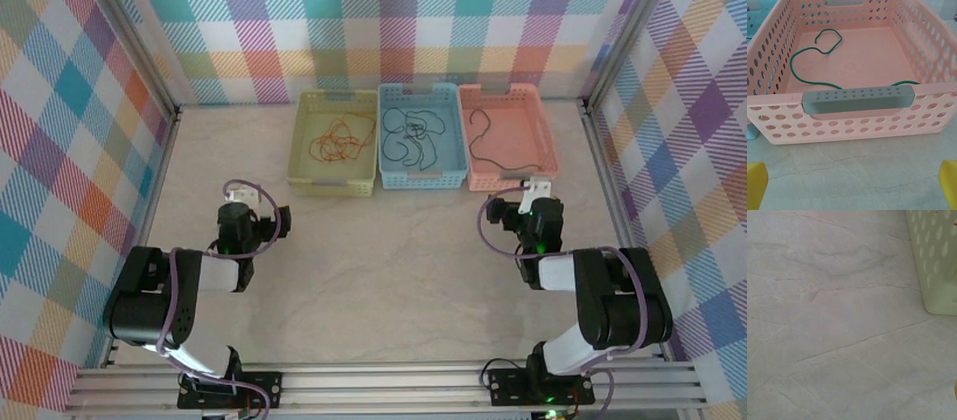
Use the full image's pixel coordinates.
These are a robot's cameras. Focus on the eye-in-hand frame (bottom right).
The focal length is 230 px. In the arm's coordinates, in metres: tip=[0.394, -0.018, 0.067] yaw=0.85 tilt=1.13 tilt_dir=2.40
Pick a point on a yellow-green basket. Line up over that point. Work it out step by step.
Yellow-green basket: at (935, 243)
Going straight down, the gripper lands at: (836, 410)
Error right in the picture ≈ 0.062 m
Error up in the picture ≈ 0.089 m
Picture right, in the arm's axes = (cos(yaw), sin(yaw)) = (cos(0.85), sin(0.85)) = (0.660, 0.751)
Picture up, in the arm's axes = (-sin(yaw), cos(yaw)) = (-0.751, 0.660)
Move = error right × picture right + error up × picture up = 0.062 × (0.660, 0.751) + 0.089 × (-0.751, 0.660) = (-0.026, 0.105) m
New position = tip + move = (0.394, -0.018) + (-0.026, 0.105) = (0.368, 0.087) m
Length of the move = √((-0.026)² + 0.105²) = 0.108 m
Lined up before the move (within 0.02 m)? 0.108 ≥ 0.02, so no
